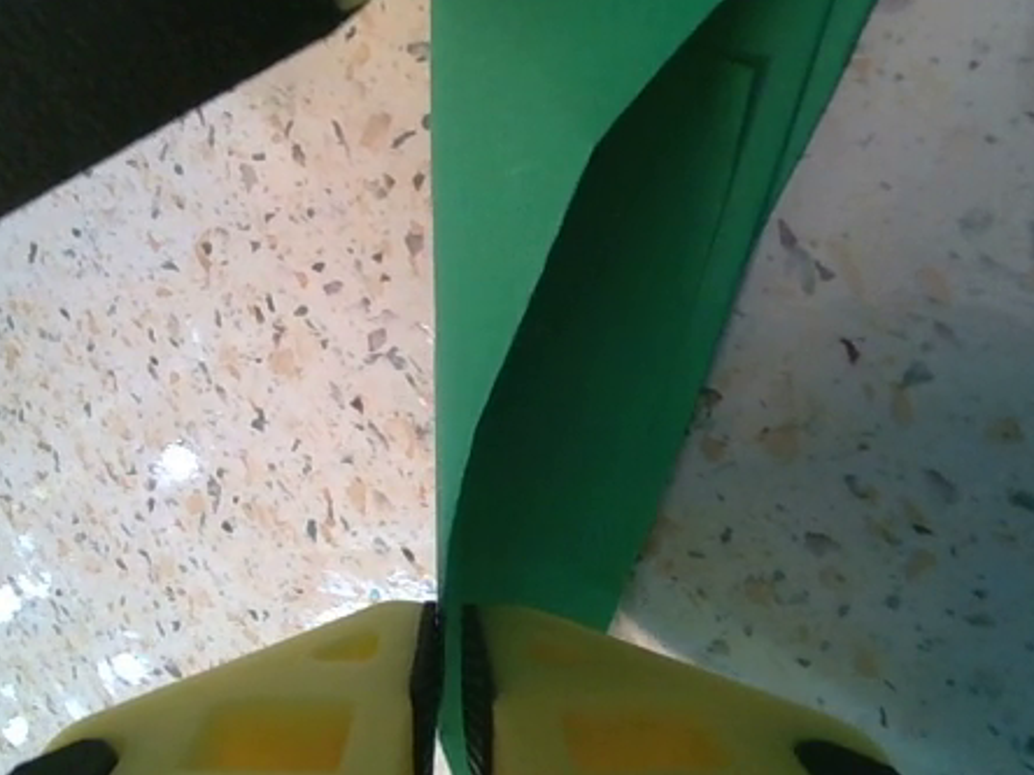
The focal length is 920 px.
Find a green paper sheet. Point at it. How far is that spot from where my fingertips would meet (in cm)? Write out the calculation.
Where the fingertips would meet: pixel (450, 648), depth ≈ 9.3 cm
Green paper sheet: pixel (653, 10), depth ≈ 7.9 cm
Ahead = object depth − fingertip depth = 7.9 − 9.3 = -1.4 cm
Right of the fingertips ≈ 1.7 cm
Down from the fingertips ≈ -6.1 cm
Total distance = √(ahead² + right² + down²) = √((-1.4)² + 1.7² + (-6.1)²) = 6.5 cm
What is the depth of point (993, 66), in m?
0.069
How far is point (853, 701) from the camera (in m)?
0.086
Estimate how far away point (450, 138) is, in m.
0.095
